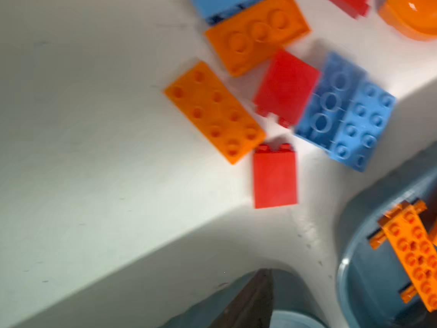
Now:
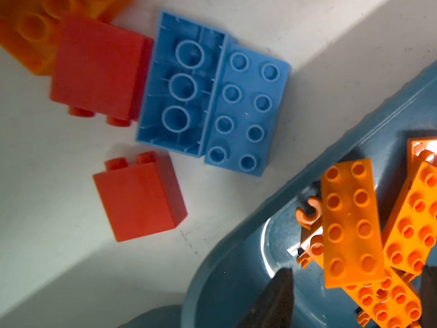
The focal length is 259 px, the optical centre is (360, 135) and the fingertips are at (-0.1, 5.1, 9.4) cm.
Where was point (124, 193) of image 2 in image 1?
[273, 171]
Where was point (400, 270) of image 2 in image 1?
out of view
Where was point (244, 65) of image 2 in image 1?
[371, 94]
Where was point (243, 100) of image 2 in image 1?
[366, 117]
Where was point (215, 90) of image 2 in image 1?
[350, 107]
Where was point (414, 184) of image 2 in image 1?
out of view
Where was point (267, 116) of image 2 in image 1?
[379, 130]
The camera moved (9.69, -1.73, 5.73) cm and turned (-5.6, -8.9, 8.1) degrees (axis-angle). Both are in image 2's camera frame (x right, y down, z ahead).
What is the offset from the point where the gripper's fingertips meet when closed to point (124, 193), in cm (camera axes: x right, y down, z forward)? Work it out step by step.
Same point in image 1: (273, 171)
Lens distortion: small
Corrected for the turn = (273, 171) rotated by (5.6, 8.9, -8.1) degrees = (320, 153)
Parallax in x = 320 - 124 = 196 px
Pixels from centre = 320 - 360 = -40 px
Depth = (focal length * move right - pixels from centre * move ahead) / parallax = (259 * 9.69 - (-40) * 5.73) / 196 = (2509.71 - (-229.2)) / 196 = 2738.91 / 196 = 14.0 cm
Right of the camera = (x - centre x) * depth / focal length = (124 - 360) * 14.0 / 259 = -12.8 cm
Down from the camera = (y - centre y) * depth / focal length = (193 - 135) * 14.0 / 259 = 3.1 cm
Offset = (right, down, depth) - fingertips = (-12.8, 3.1, 14.0) - (-0.1, 5.1, 9.4) = (-12.7, -2.0, 4.6) cm
Between the fingers? no
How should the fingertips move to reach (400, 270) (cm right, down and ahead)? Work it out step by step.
Same point in image 1: out of view, so can't triangulate
Estimated depth ≈ 17.5 cm
Right of the camera ≈ 2.7 cm
Down from the camera ≈ 8.5 cm
Offset = (right, down, depth) - fingertips = (2.7, 8.5, 17.5) - (-0.1, 5.1, 9.4) = (2.8, 3.4, 8.1) cm
Between the fingers? no
